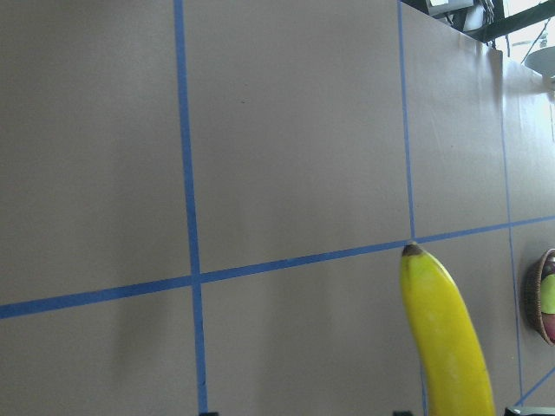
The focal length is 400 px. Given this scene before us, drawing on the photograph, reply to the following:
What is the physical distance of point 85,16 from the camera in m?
0.342

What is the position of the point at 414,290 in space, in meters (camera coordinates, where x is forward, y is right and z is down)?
(0.268, 0.091, 0.054)

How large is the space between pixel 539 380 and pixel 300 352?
818 mm

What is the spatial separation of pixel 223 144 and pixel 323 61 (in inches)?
7.97

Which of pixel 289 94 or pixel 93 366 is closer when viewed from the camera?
pixel 93 366

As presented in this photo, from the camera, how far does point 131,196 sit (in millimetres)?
360

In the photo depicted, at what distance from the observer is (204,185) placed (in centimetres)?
40.9

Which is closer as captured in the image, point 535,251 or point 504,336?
point 504,336

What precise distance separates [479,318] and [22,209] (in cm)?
79.0

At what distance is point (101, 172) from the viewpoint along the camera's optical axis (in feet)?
1.132

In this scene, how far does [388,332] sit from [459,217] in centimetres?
28.9

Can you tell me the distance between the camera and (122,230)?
35.4 centimetres

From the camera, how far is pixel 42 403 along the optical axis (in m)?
0.308

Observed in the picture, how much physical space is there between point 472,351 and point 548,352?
3.222 feet

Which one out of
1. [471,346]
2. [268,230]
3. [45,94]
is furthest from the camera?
[268,230]

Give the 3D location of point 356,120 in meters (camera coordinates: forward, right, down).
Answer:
(0.572, 0.113, -0.128)

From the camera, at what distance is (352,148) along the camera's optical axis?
1.849 feet

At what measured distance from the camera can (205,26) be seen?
418mm

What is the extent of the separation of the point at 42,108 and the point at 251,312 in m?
0.276

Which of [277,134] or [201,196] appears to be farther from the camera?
[277,134]

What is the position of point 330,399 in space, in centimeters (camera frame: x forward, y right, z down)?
(51.0, 6.8, 24.0)

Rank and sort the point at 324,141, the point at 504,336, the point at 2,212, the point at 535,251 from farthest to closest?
the point at 535,251
the point at 504,336
the point at 324,141
the point at 2,212

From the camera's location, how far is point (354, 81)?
573 millimetres
